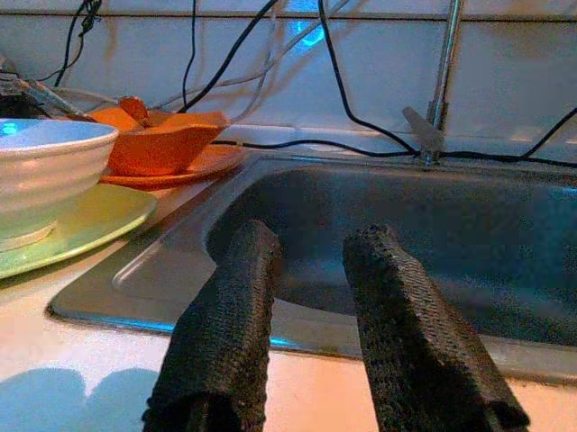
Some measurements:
* **real distance the surface at x=373, y=98 to the surface at x=143, y=13:** 35.6 cm
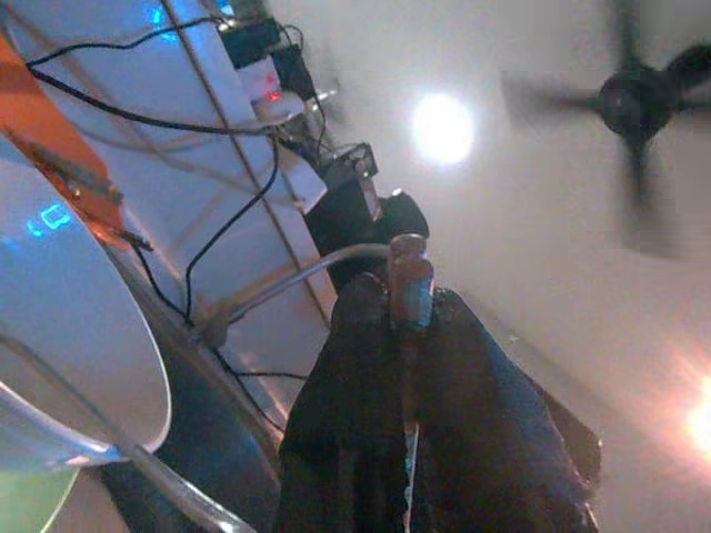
* **real distance the thin sticks at x=408, y=291 to the surface at x=317, y=197:** 54.8 cm
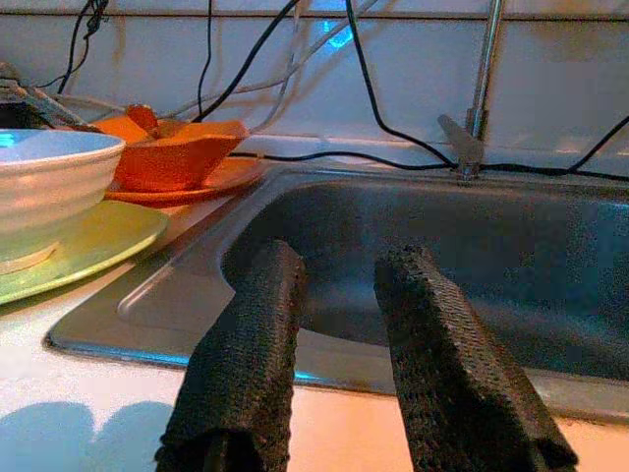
* **real distance the surface at x=202, y=292 to the surface at x=202, y=167:** 18.9 cm
